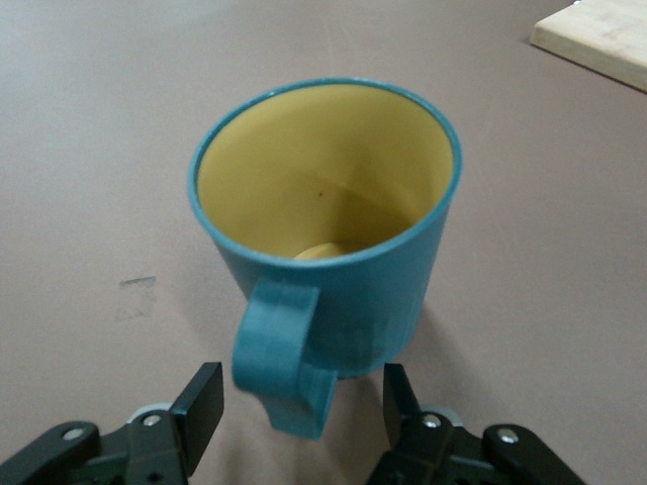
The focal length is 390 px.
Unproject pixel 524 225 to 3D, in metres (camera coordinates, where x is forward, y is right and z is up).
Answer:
(0.215, 0.109, 0.012)

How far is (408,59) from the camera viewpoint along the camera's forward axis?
32.9 centimetres

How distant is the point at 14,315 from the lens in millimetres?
208

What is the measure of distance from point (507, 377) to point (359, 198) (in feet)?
0.33

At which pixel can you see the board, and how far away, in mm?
(596,34), 297 mm

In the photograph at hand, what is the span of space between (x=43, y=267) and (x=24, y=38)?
0.34 metres

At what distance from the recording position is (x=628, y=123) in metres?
0.26

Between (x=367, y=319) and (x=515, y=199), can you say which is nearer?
(x=367, y=319)

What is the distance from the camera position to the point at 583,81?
290 mm

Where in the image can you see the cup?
[334, 223]

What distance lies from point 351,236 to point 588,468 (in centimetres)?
13.4

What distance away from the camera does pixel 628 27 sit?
300 mm

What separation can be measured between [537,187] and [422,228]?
0.557 feet

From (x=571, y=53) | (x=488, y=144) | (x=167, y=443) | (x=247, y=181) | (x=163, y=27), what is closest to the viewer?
(x=167, y=443)

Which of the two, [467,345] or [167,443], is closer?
[167,443]

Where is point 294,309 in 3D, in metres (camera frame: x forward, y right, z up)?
(0.097, -0.008, -0.016)

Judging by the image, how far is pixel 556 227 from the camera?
213 millimetres

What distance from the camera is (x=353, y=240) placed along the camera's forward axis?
7.93 inches

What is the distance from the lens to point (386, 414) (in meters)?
0.15
